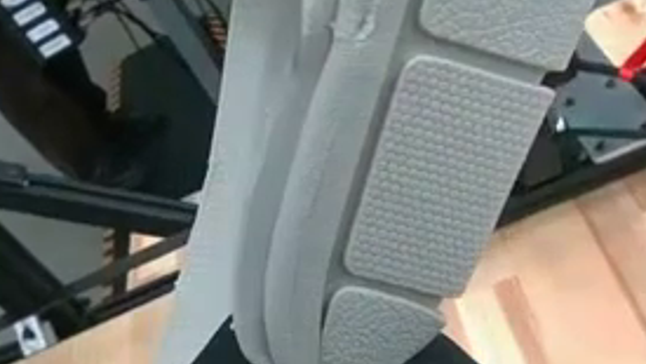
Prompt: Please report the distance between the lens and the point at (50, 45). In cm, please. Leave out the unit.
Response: 161.4

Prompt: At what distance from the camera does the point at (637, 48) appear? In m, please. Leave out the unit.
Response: 0.588

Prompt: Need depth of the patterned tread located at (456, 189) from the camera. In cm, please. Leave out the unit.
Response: 8.2

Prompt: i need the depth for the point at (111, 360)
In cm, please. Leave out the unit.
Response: 40.6

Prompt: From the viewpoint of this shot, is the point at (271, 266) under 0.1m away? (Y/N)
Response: Y

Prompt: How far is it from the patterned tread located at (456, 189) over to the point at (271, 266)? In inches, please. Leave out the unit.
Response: 0.9

